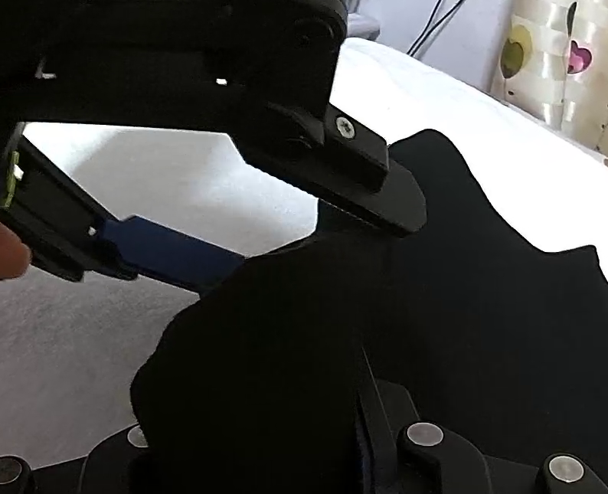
nearer to lens (pixel (127, 207) / pixel (417, 57)):
pixel (127, 207)
3D distance between pixel (558, 370) and pixel (127, 207):
21.1 centimetres
range pixel (364, 73) to pixel (413, 219):
36.3 centimetres
pixel (413, 219) depth value:
12.3 centimetres
range to pixel (42, 250):
13.2 centimetres
pixel (558, 370) camera range:
16.8 centimetres
